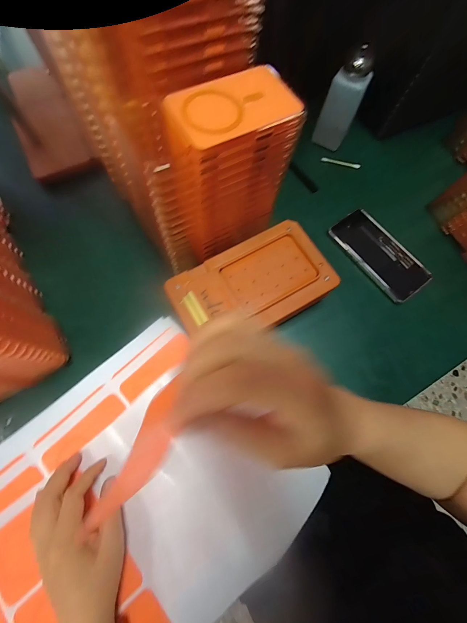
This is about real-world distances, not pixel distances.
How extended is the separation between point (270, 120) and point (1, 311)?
31.3 centimetres

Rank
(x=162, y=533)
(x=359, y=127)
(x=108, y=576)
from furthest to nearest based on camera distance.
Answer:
(x=359, y=127) > (x=162, y=533) > (x=108, y=576)

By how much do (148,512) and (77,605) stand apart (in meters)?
0.082

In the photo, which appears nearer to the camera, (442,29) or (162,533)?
(162,533)

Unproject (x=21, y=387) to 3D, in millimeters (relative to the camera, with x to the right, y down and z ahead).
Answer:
(-255, 91, 297)

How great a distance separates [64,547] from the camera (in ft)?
0.791

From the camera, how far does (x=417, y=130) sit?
0.440 metres

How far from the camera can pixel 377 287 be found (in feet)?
1.262

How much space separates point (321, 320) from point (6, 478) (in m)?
0.442

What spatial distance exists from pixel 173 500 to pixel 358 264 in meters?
0.412

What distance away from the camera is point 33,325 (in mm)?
287

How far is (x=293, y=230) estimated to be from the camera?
337mm

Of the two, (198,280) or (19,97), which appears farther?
(19,97)

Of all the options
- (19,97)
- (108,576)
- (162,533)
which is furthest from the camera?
(19,97)

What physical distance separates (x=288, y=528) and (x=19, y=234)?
1.924ft

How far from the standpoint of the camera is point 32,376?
29.8 centimetres

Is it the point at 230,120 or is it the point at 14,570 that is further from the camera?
the point at 14,570

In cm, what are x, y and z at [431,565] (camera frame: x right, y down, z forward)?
(28.8, 37.0, 35.9)

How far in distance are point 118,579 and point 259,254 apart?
38.4 centimetres

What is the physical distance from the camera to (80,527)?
0.827 ft

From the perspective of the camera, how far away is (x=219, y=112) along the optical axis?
0.714 ft

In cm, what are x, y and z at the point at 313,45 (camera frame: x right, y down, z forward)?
(14.3, -47.6, 44.2)

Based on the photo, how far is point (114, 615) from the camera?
23.9cm
